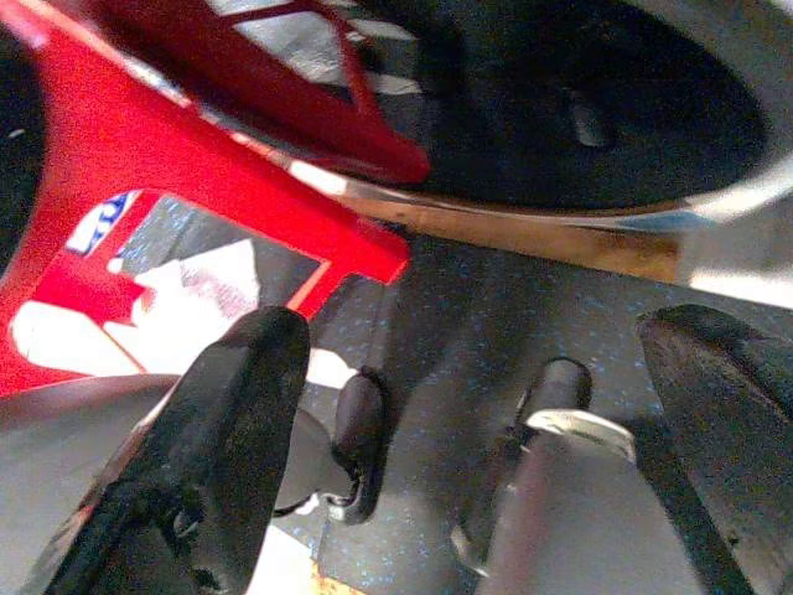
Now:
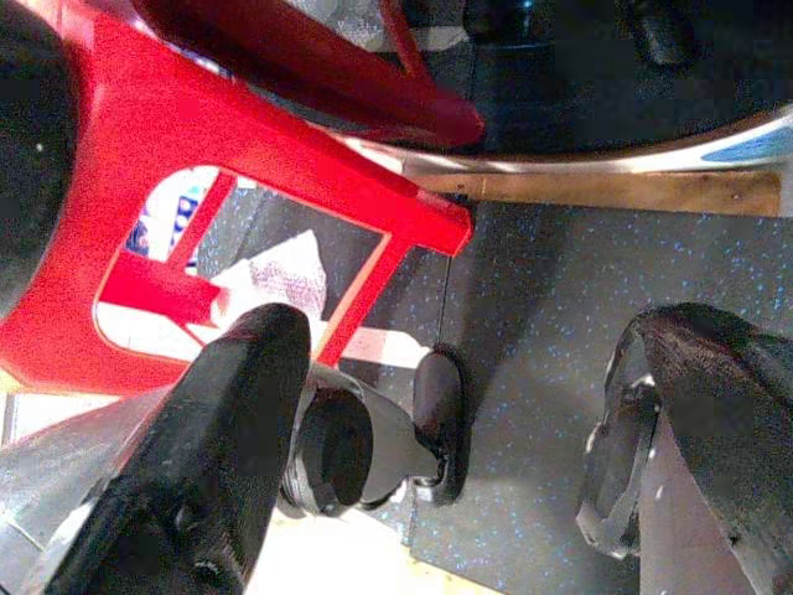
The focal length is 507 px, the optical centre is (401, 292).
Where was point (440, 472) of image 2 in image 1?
[353, 492]
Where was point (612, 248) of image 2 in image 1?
[533, 294]
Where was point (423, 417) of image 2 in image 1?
[343, 437]
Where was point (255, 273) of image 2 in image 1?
[186, 276]
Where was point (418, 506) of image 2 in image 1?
[329, 523]
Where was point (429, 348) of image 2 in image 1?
[356, 370]
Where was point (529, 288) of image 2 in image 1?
[455, 322]
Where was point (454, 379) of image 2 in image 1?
[376, 403]
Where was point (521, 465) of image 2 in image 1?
[432, 489]
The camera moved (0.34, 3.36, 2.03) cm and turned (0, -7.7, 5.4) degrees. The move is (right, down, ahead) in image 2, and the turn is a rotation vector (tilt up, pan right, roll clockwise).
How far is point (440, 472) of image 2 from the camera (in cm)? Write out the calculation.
Match in image 1: (353, 492)
Lens distortion: small
With the camera's turn undone = (353, 492) rotated by (0, 7.7, -5.4) degrees = (440, 492)
Shift in y = 492 - 472 = 20 px
Pixels from centre = 492 - 292 = 200 px
Depth = (focal length * move down - pixels from centre * move ahead) / shift = (507 * 3.36 - 200 * 2.03) / 20 = (1703.52 - 406) / 20 = 1297.52 / 20 = 64.9 cm
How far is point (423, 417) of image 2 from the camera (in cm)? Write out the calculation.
Match in image 1: (343, 437)
Lens distortion: small
With the camera's turn undone = (343, 437) rotated by (0, 7.7, -5.4) degrees = (425, 438)
Shift in y = 438 - 417 = 21 px
Pixels from centre = 438 - 292 = 146 px
Depth = (focal length * move down - pixels from centre * move ahead) / shift = (507 * 3.36 - 146 * 2.03) / 21 = (1703.52 - 296.38) / 21 = 1407.14 / 21 = 67.0 cm
